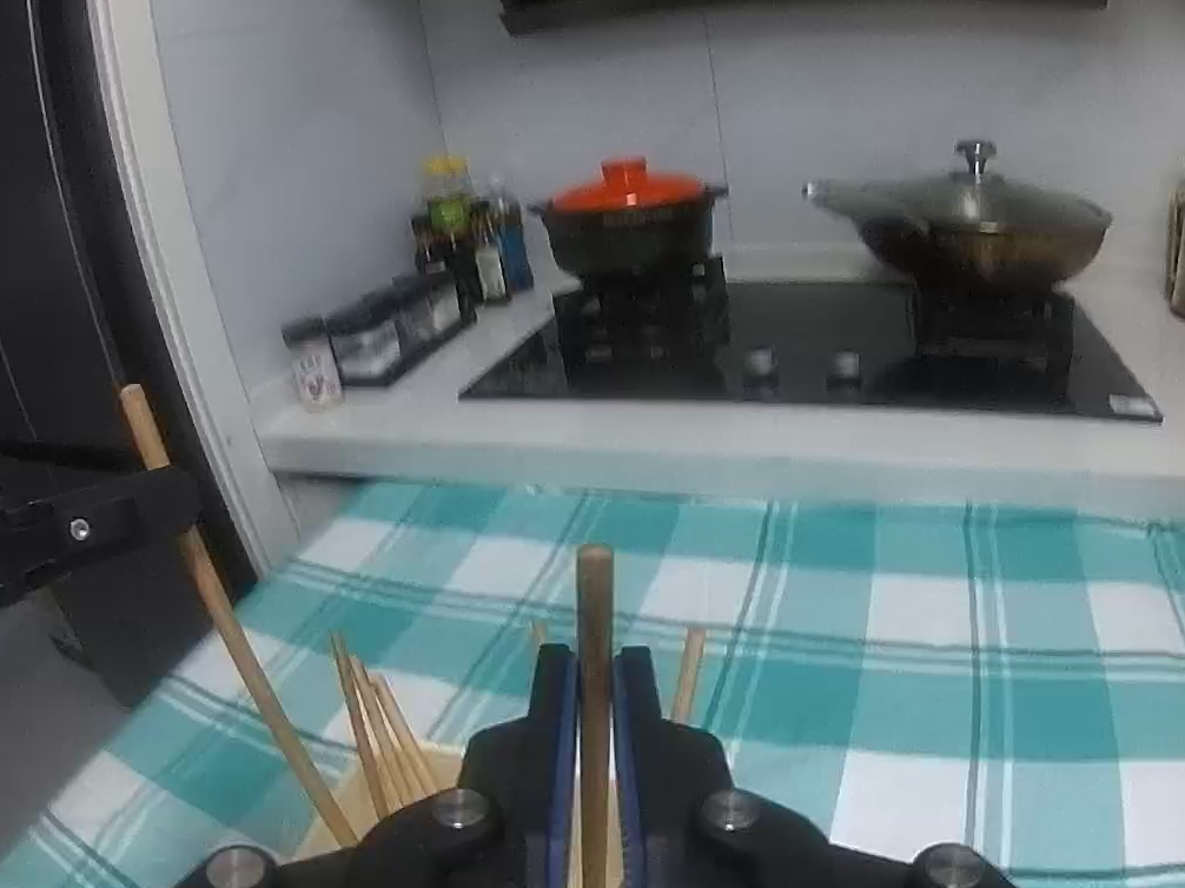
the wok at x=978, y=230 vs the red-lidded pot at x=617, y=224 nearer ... wok
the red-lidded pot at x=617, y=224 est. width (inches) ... 7.9
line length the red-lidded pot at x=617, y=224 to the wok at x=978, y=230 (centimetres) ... 39.4
